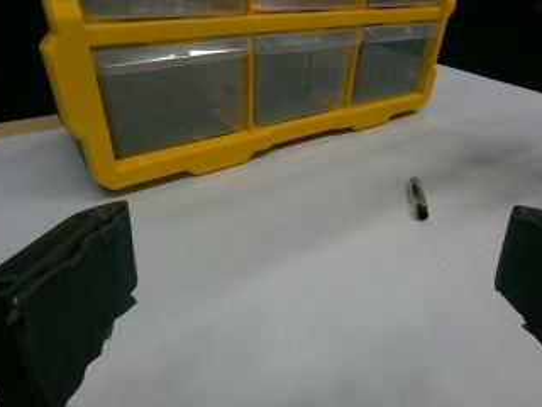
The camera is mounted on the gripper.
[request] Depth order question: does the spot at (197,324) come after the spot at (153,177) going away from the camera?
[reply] no
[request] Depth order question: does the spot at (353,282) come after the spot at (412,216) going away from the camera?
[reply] no
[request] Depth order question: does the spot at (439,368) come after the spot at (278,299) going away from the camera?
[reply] no
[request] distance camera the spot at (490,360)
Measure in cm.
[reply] 18.4
